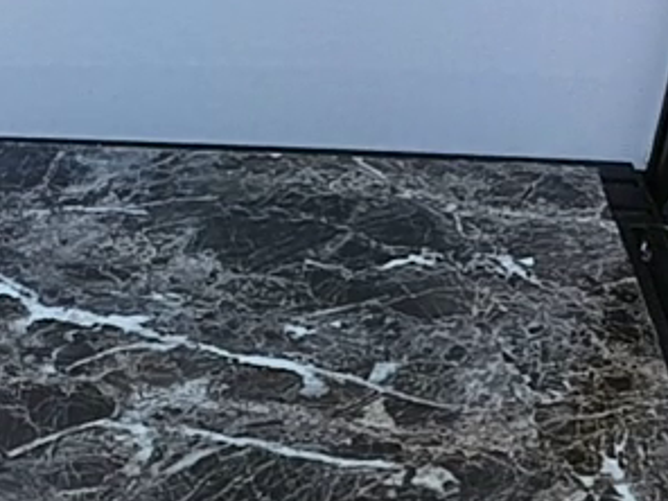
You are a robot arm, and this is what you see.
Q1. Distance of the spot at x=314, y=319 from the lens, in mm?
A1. ~338 mm

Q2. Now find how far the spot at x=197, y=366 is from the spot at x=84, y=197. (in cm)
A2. ~14.4 cm

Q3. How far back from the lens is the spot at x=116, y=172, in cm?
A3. ~42.5 cm

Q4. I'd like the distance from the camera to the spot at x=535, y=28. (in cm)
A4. ~42.7 cm

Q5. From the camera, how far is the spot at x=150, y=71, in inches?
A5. ~18.0 in

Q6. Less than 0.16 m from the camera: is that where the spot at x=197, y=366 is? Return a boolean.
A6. False

